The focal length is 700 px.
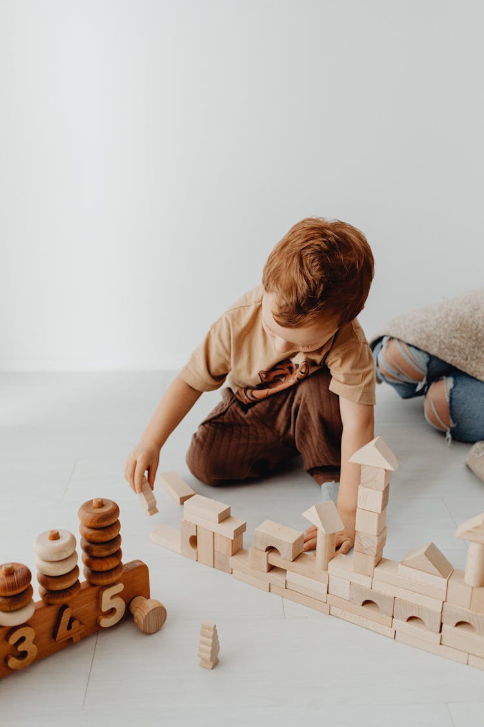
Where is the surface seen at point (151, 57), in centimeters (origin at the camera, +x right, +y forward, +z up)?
(-18, 141, 61)

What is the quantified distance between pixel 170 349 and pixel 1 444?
503 millimetres

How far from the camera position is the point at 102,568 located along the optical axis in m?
0.73

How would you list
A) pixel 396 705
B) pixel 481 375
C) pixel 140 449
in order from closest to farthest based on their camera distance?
pixel 396 705
pixel 140 449
pixel 481 375

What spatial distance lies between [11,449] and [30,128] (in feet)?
2.23

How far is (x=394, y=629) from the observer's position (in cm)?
77

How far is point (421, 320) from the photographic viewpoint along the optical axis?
1.25 meters

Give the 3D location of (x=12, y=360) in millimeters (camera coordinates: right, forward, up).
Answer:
(-525, 1601, 6)

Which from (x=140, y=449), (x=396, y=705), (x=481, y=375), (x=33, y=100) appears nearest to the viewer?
(x=396, y=705)

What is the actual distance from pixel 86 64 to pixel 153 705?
1.21m

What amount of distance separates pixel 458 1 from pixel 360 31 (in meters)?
0.21

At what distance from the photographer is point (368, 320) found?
162cm

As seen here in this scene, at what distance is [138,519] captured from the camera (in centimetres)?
99

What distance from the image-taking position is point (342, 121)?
1.47 m

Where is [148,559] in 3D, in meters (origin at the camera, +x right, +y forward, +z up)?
(-0.12, 0.90, -0.25)

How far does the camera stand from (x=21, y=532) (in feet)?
3.13

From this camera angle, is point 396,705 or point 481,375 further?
point 481,375

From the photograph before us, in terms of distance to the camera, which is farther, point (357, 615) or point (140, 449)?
point (140, 449)

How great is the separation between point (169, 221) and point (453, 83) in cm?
66

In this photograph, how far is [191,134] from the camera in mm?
1462

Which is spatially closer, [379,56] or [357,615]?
[357,615]

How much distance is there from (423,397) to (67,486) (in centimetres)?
74

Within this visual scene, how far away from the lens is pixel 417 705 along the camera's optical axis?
0.69m
